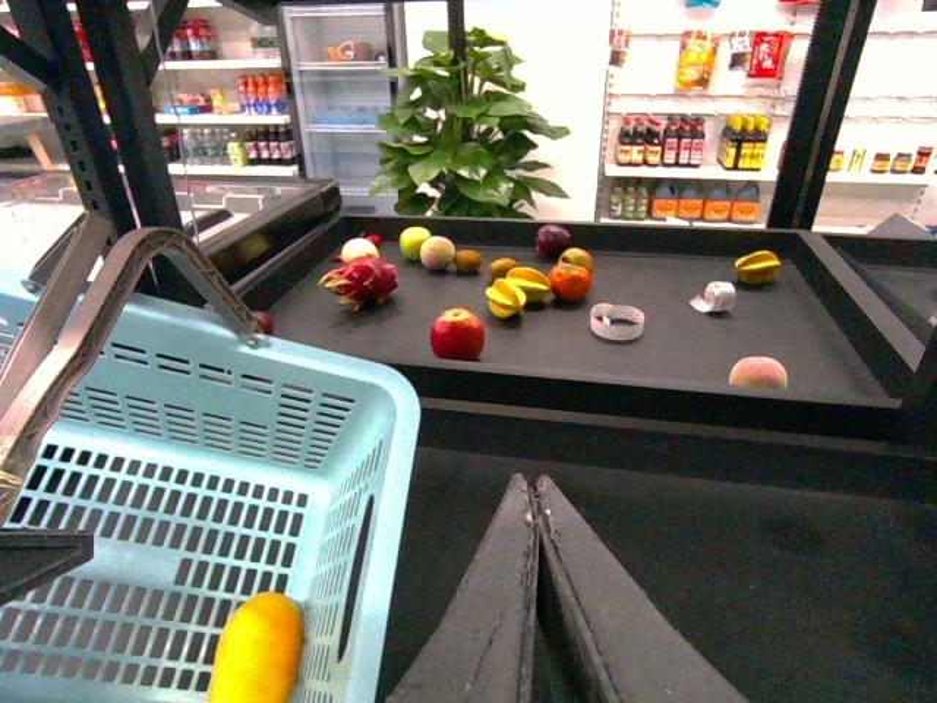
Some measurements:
What is the distance between the camera and the red apple seen at (457, 336)? Give it in mm. 985
The dragon fruit seen at (366, 281) vs the basket, which is nearer the lens? basket
How far should the jaws open to grab the dragon fruit seen at (366, 281)? Give it in mm. 94
How much does the dragon fruit seen at (366, 281) measure along its longest side? Give it in mm. 136
What's the spatial distance between the red apple seen at (457, 336) and the basket seen at (232, 469)? Give it in mm. 505
